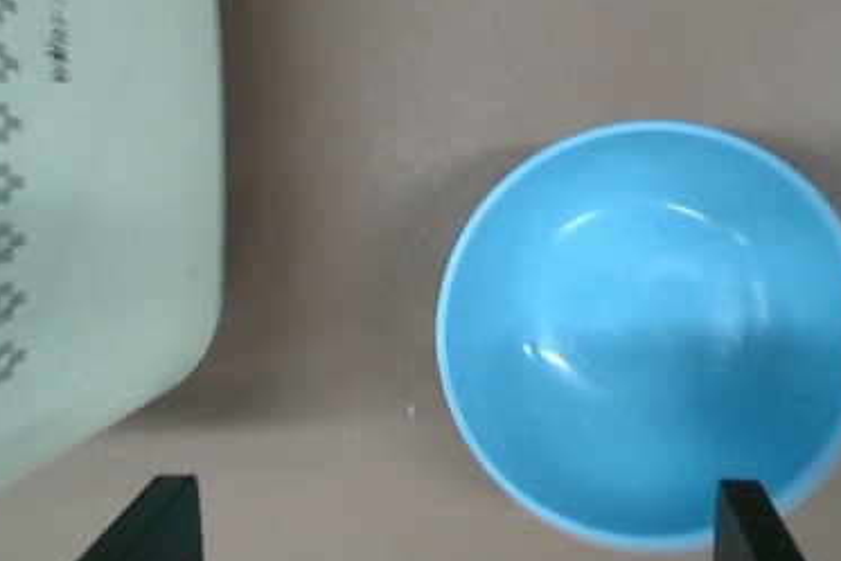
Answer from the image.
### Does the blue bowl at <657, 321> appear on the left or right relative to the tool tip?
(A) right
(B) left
A

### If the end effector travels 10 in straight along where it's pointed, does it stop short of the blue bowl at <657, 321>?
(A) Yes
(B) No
B

